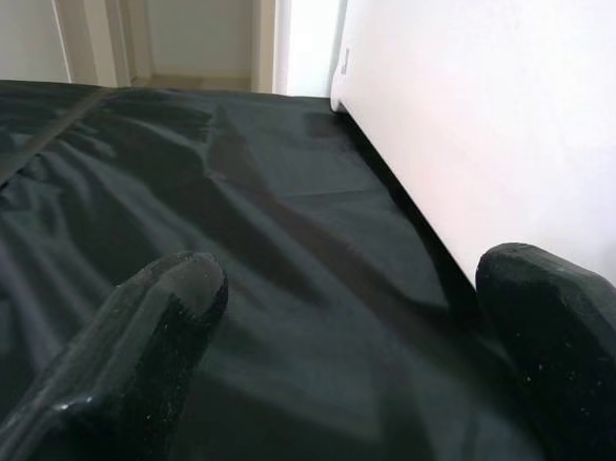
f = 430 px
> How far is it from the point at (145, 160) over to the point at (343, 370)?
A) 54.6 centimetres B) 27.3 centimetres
B)
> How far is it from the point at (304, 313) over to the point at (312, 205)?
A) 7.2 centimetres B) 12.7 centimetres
B)
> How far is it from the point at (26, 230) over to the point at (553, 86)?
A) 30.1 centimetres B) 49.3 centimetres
A)
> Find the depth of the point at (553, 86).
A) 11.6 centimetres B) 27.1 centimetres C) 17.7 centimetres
C)
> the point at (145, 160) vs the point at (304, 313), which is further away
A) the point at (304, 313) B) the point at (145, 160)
B)
